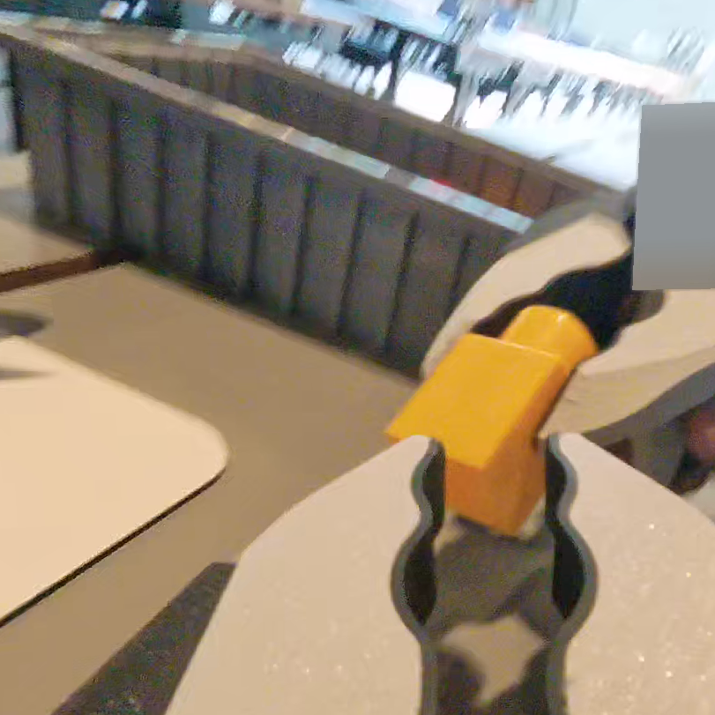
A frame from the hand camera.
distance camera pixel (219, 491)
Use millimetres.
Close to 300 mm.
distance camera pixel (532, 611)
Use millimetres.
Close to 261 mm.
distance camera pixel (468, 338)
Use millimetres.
Close to 193 mm.
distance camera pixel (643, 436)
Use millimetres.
Close to 184 mm.
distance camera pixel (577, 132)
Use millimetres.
Close to 2053 mm.
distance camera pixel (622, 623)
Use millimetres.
Close to 80 mm.
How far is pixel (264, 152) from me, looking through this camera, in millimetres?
The camera is 432 mm from pixel (264, 152).
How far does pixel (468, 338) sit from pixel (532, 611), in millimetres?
Estimated: 131 mm.
